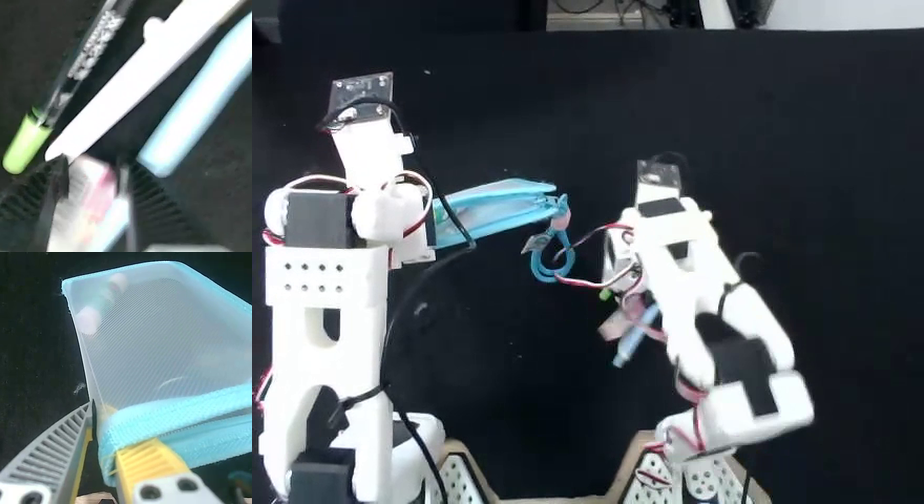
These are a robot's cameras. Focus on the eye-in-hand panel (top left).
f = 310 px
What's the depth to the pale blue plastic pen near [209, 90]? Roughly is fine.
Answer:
Somewhere near 11 centimetres.
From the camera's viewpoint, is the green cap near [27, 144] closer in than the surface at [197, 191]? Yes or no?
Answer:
yes
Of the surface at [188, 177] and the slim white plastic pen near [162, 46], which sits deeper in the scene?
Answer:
The surface at [188, 177], it's more distant.
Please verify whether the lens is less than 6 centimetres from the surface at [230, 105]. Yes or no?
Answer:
no
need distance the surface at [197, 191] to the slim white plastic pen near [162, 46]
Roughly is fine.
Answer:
I get 7 centimetres.
